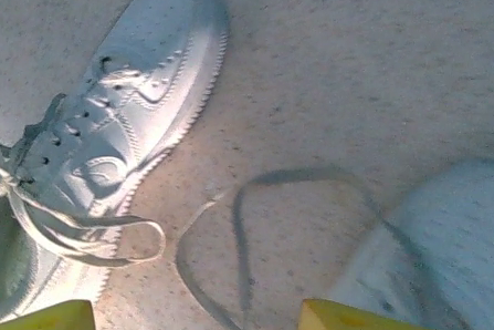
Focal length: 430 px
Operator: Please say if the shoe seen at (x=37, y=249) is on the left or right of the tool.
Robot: left
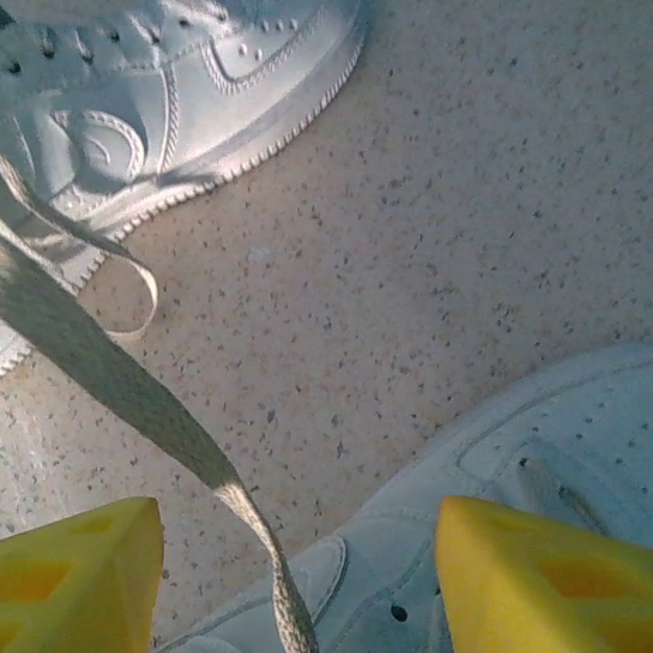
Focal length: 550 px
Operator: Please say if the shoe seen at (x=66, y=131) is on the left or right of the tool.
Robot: left
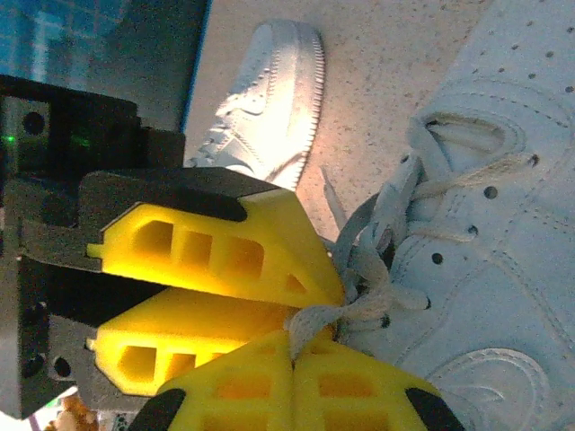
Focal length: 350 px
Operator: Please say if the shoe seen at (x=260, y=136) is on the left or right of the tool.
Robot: left
